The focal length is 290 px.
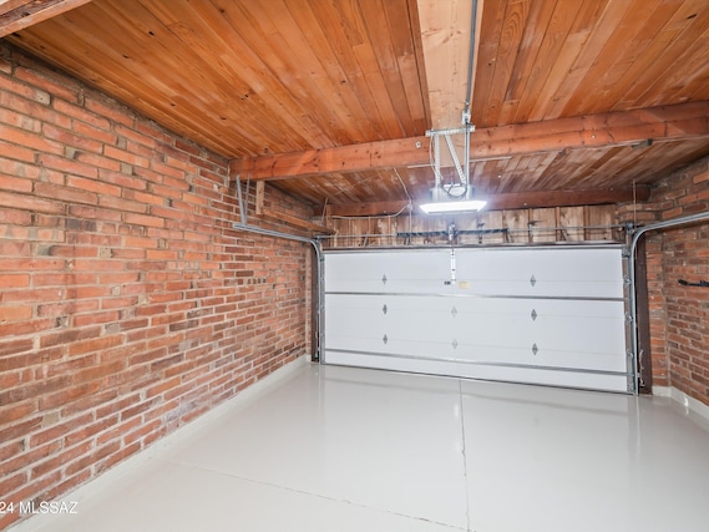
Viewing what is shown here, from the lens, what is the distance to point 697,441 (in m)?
2.27

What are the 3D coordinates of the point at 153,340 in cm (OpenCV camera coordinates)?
(-147, 55, 223)

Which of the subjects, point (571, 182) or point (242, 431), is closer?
point (242, 431)

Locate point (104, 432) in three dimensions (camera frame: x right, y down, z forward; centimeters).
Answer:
(-158, 106, 194)

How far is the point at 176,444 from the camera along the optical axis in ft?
7.87

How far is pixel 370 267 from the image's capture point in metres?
4.43

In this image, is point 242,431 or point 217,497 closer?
point 217,497

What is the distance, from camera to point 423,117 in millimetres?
2050

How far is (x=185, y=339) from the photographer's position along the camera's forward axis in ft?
8.17

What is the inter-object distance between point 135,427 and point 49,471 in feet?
1.54

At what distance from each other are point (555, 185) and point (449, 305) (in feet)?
6.47

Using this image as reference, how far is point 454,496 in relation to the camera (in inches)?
70.9

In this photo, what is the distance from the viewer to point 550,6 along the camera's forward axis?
1.15m

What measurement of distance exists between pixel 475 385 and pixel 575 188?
2756 mm

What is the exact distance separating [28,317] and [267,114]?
176 centimetres

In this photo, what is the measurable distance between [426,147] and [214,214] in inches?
78.5

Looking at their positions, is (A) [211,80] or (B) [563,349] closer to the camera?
(A) [211,80]

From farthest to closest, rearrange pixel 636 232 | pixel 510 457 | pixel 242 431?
pixel 636 232
pixel 242 431
pixel 510 457

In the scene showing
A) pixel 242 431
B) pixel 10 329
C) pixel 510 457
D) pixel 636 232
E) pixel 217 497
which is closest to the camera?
pixel 10 329

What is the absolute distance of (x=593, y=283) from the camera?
3.48 metres

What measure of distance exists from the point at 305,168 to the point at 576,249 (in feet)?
11.2

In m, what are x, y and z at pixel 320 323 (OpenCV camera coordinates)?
(-0.51, 0.89, 4.60)

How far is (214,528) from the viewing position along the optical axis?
1617 millimetres
